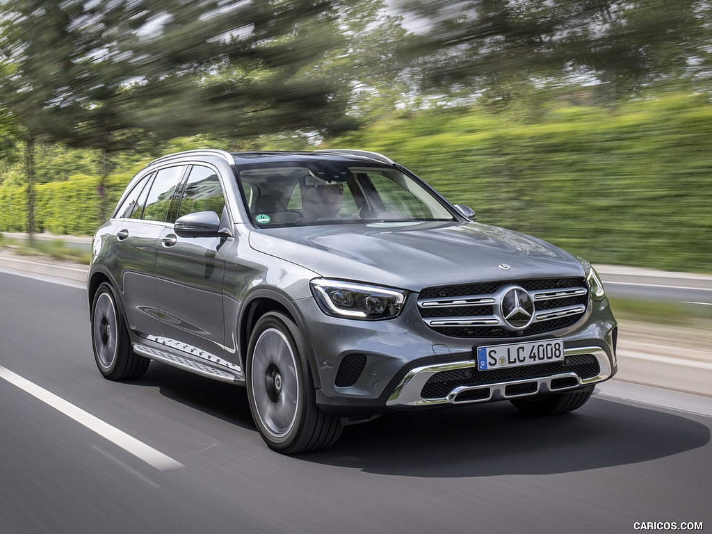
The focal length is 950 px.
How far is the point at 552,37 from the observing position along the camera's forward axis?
27.3 ft

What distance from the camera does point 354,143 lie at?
17359mm

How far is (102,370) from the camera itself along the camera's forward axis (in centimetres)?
757

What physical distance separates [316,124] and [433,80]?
18.5 feet

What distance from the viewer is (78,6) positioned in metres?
16.9

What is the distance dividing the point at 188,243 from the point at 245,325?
0.95m

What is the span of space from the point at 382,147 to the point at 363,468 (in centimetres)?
1429

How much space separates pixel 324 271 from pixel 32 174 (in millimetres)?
25089

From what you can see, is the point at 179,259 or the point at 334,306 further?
the point at 179,259

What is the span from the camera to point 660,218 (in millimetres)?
14820

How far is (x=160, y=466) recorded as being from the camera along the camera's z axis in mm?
4902

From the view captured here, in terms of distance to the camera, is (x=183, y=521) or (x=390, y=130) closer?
(x=183, y=521)

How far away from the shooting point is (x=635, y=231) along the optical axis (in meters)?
15.3

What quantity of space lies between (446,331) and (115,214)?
13.7 ft

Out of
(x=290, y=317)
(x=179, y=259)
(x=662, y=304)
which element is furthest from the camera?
(x=662, y=304)

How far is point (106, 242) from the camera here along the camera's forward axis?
7.55 meters

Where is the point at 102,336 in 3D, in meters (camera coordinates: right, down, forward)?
(-2.04, 0.56, 7.66)

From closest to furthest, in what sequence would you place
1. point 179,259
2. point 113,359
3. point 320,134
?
1. point 179,259
2. point 113,359
3. point 320,134

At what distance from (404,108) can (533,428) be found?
388 inches

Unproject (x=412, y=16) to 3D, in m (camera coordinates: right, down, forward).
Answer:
(0.54, -2.39, 9.04)

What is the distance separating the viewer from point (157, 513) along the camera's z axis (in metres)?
4.13

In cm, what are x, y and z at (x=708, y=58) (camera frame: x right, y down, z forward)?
(296, -175, 796)

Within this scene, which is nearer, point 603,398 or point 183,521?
point 183,521
